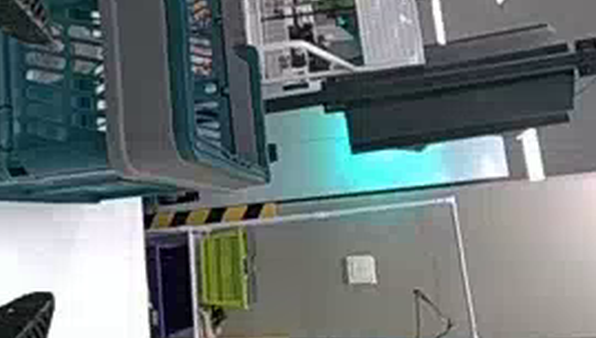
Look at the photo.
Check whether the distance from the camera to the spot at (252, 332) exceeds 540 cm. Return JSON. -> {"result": false}
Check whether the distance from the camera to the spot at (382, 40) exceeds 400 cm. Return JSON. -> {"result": false}
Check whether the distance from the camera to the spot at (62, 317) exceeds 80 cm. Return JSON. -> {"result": false}
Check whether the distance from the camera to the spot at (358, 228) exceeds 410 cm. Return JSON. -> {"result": false}
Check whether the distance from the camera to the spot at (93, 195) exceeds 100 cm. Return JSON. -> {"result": false}
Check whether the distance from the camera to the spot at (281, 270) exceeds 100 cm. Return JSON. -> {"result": true}
